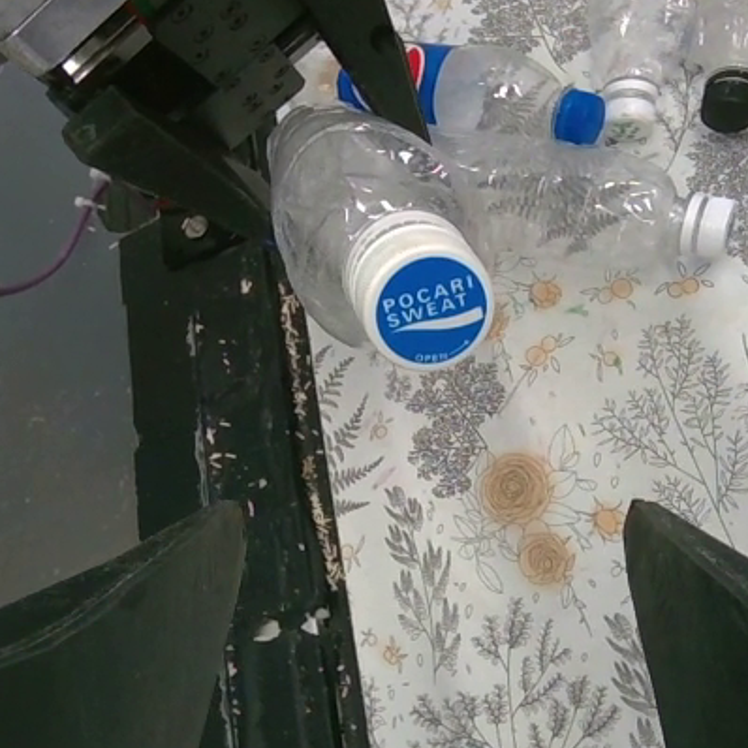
1. If tape were laid horizontally from the left edge of the picture, which would it reach only using more tape, the blue-labelled bottle near column 474, row 87 or the dark cap near column 733, row 87?
[A] the dark cap
[B] the blue-labelled bottle
A
2. Suppose the white cap near column 416, row 282 gets towed away from the dark cap near column 733, row 87. Which side of the white cap near column 416, row 282 is at the back, left or right?
[A] right
[B] left
A
3. To bring the camera into contact with one of the white cap near column 416, row 282 or the blue-labelled bottle near column 474, row 87, which needs more travel?
[A] the blue-labelled bottle
[B] the white cap
A
4. Cropping away the upper part of the picture bit by bit, which of the white cap near column 416, row 282 or the dark cap near column 733, row 87 is the last to remain?
[A] the white cap
[B] the dark cap
A
5. When painting this scene from back to front, would the blue-labelled bottle near column 474, row 87 be painted after the white cap near column 416, row 282?
[A] yes
[B] no
B
